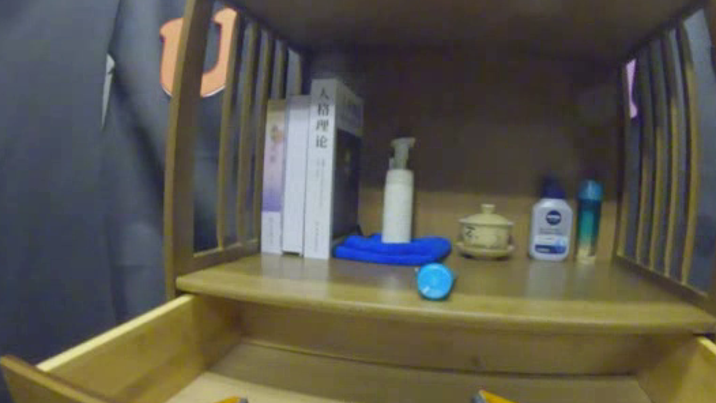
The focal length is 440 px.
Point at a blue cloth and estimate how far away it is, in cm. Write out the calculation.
Location: (394, 253)
Edge pixels: (334, 250), (449, 250)
Size in pixels = 449 - 334 = 115 px
Physical size ≈ 15.6 cm
Depth = focal length · physical size / size in pixels = 440 · 15.6 / 115 = 59.7 cm
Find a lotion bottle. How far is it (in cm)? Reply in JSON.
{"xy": [400, 179], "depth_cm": 65.4}
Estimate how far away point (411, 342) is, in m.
0.48
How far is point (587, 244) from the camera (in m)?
0.63
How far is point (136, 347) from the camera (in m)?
0.33
